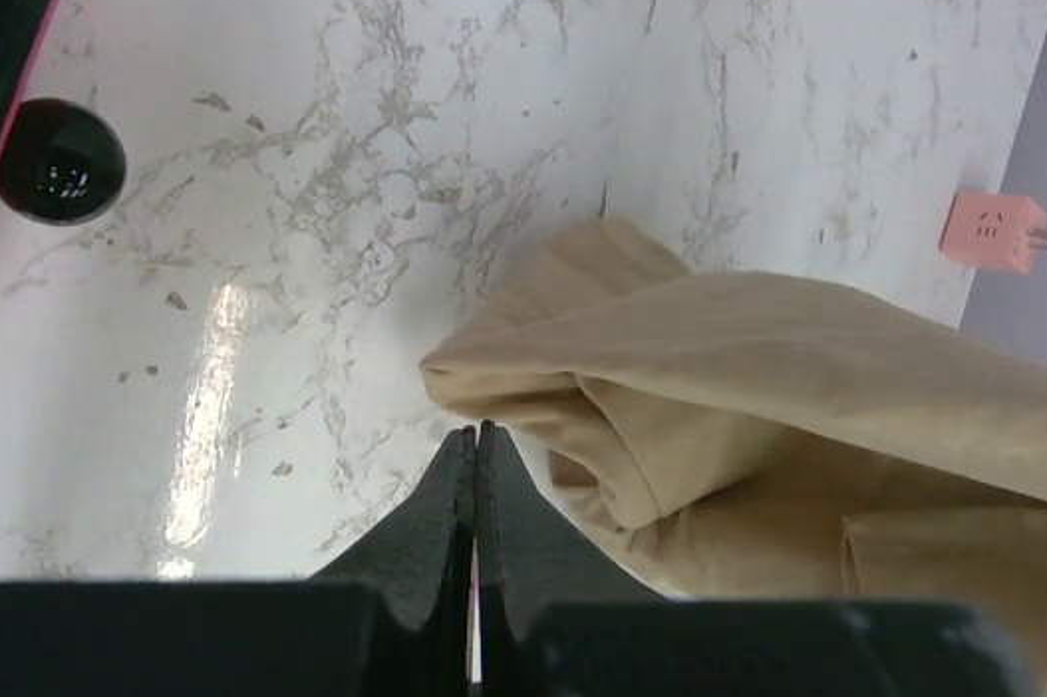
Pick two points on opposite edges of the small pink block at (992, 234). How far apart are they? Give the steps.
Actual size ≈ 6.4 cm
Edges: (988, 266), (998, 196)
Size in pixels = √((998 − 988)² + (266 − 196)²) = 71 px
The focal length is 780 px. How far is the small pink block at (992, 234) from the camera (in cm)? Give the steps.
Distance = focal length × actual size ÷ size in pixels = 780 × 6.4 ÷ 71 = 70.3 cm
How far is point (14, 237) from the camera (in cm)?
31.7
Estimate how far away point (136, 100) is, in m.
0.331
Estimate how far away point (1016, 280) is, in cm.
81.2
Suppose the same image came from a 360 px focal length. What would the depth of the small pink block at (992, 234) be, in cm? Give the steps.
Distance = focal length × actual size ÷ size in pixels = 360 × 6.4 ÷ 71 = 32.5 cm
